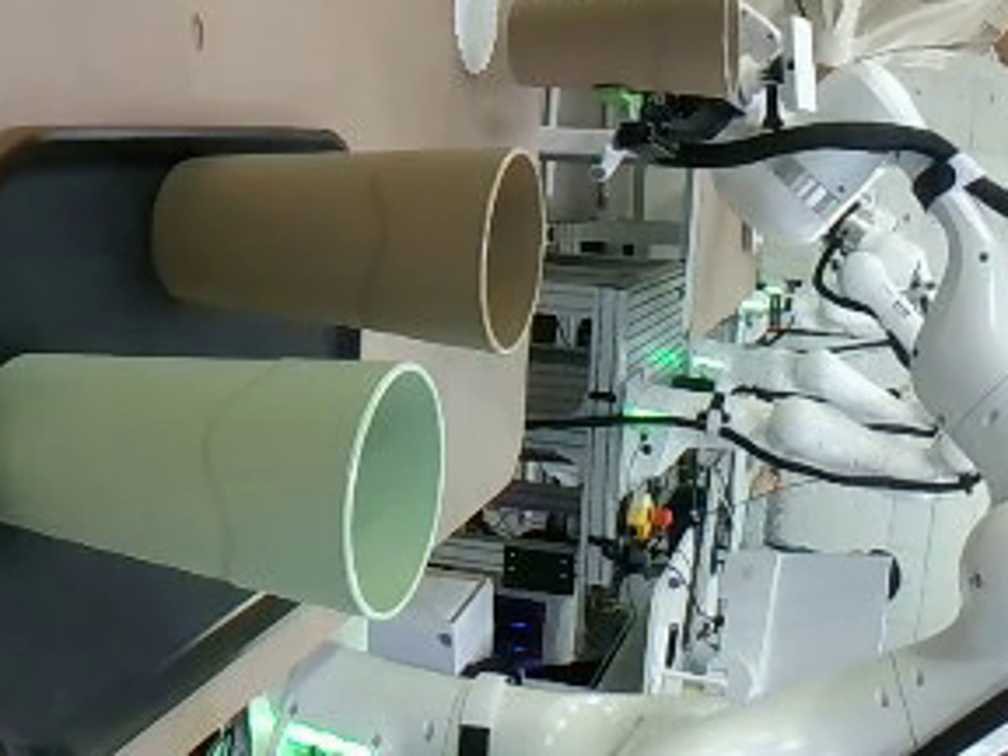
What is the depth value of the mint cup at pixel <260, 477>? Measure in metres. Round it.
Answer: Around 0.38 metres.
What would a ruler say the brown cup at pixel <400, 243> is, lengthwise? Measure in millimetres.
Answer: Around 169 millimetres.
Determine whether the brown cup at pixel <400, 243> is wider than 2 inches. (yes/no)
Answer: Yes.
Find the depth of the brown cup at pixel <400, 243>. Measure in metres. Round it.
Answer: Around 0.48 metres.
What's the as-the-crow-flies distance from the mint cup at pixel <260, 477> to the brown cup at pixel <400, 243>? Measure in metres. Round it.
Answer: Around 0.14 metres.
